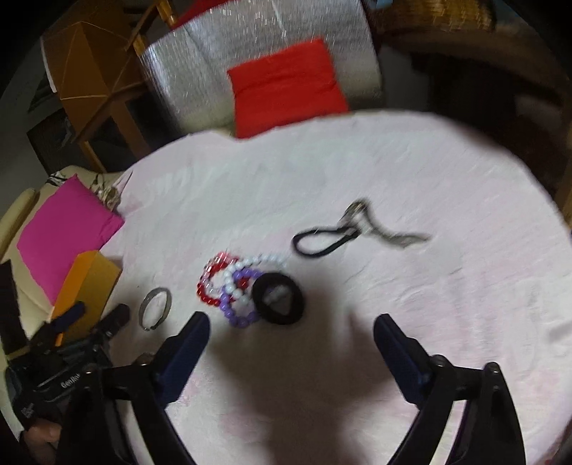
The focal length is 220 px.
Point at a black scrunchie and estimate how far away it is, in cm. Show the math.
Pixel: (267, 281)
Opposite edges: (252, 298), (304, 298)
Apparent size = 304 − 252 = 52 px
Real size ≈ 4.2 cm
Depth = focal length × real size ÷ apparent size = 220 × 4.2 ÷ 52 = 17.8 cm
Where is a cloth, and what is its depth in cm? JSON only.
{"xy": [306, 393], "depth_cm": 13.7}
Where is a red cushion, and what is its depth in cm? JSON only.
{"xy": [289, 86], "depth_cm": 59.7}
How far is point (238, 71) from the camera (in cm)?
64.0
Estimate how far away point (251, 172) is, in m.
0.39
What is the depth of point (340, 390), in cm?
13.1
